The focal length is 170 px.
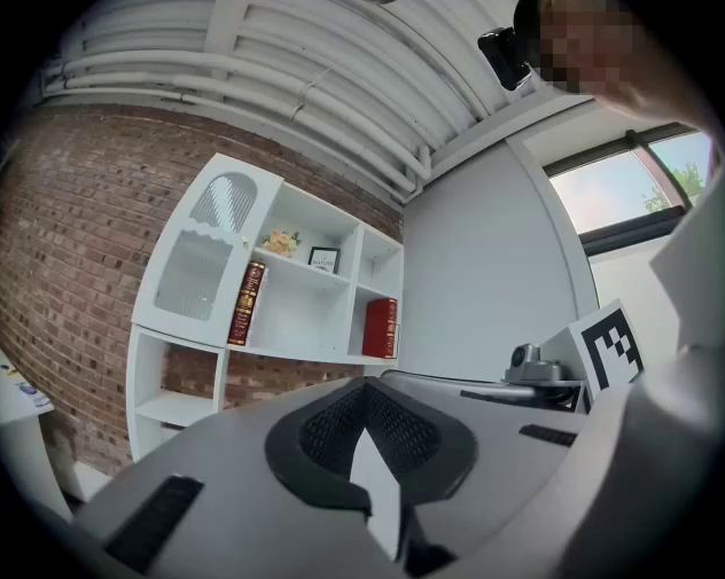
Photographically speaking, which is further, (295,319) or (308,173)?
(308,173)

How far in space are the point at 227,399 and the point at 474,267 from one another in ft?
4.700

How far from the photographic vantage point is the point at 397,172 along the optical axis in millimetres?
1117

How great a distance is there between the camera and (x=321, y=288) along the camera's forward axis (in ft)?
2.628

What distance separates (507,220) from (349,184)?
1.155 metres

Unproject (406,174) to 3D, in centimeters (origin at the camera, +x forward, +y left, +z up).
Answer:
(124.3, -36.0, 94.0)

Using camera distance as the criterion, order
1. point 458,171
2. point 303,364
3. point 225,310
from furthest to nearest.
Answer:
1. point 458,171
2. point 303,364
3. point 225,310

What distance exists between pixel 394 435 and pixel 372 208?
149.0 centimetres

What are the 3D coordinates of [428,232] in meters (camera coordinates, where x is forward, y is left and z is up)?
(1.276, -0.517, 0.452)

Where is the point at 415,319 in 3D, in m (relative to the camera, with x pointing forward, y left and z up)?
(1.150, -0.366, -0.205)

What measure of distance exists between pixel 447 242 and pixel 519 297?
0.591 metres

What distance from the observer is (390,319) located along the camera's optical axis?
0.757 m

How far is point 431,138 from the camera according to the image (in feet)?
3.683

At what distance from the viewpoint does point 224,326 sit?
40.8 cm

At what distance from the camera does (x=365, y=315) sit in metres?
0.903

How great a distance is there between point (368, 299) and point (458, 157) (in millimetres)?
1324

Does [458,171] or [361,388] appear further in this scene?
[458,171]

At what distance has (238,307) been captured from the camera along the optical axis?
1.515ft

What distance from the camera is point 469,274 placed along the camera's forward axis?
3.045ft

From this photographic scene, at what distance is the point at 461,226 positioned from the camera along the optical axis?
1.046m

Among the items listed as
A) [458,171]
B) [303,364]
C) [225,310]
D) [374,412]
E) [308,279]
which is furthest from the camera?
[458,171]

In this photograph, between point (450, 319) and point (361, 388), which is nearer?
point (361, 388)

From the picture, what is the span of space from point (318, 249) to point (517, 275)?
1.043m
